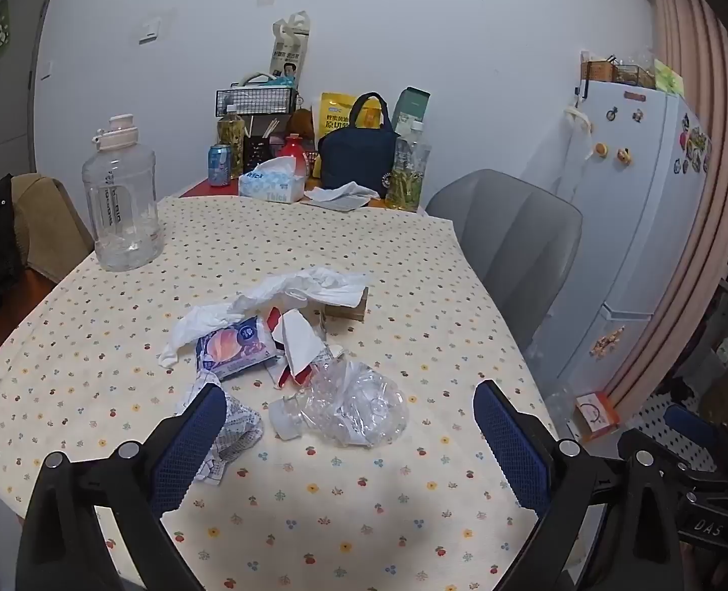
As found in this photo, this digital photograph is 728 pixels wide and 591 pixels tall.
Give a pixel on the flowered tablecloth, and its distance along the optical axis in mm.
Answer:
(349, 529), 165 mm

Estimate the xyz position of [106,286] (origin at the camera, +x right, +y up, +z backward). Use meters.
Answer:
(-0.356, 0.013, -0.321)

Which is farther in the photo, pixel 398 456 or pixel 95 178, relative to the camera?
pixel 95 178

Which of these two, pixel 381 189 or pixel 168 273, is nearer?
pixel 168 273

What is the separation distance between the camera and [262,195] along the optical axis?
64.7 centimetres

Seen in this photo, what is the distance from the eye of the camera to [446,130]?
102.2cm

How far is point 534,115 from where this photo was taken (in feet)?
3.211

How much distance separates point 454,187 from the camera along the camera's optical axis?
864mm

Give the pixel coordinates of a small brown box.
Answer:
[351, 312]

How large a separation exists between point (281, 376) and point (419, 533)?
0.177 m

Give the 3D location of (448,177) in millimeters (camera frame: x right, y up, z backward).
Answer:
(338, 464, -1129)

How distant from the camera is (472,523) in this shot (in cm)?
17.4

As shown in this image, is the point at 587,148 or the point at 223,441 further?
the point at 587,148

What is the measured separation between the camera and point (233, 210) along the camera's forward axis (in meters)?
0.598

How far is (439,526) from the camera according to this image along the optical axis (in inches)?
6.77

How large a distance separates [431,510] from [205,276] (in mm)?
378

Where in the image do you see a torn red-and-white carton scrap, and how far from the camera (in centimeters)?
[298,343], 24.4 centimeters

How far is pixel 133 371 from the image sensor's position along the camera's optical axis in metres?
0.230

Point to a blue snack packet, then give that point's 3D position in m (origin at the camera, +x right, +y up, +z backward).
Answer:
[235, 351], at (-0.112, -0.049, -0.253)

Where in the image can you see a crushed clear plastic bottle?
[349,411]

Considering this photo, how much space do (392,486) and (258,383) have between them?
0.477 feet

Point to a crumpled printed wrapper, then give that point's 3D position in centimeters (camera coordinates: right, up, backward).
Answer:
[232,429], at (-9.2, -9.5, -19.0)

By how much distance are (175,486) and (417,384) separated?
0.253 metres
